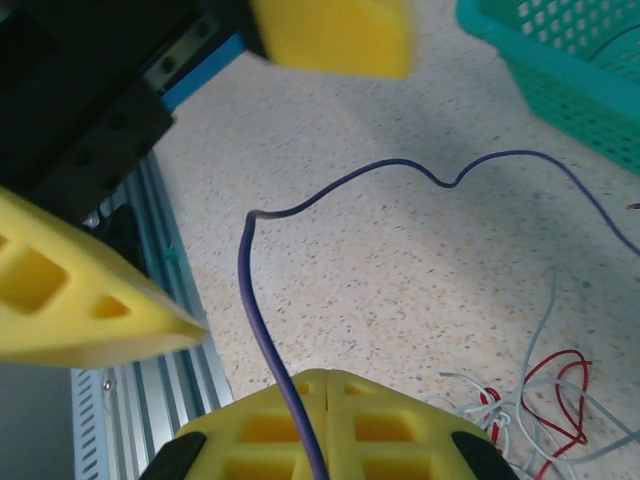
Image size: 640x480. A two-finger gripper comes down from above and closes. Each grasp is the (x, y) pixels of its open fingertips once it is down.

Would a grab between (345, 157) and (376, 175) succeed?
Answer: No

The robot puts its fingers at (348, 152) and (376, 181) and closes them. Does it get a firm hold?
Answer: No

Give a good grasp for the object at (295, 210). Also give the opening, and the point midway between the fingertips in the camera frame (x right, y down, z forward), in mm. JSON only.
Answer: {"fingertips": [[309, 193], [320, 218]], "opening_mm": 35, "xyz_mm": [-6, -36, 367]}

